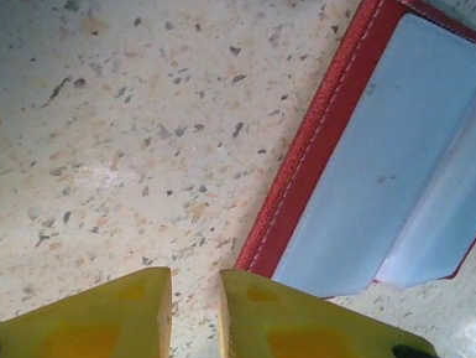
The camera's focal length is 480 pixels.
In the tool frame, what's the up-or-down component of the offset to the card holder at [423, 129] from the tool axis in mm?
Up by 1 millimeter.
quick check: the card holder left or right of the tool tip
Right.
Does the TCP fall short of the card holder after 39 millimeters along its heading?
Yes.
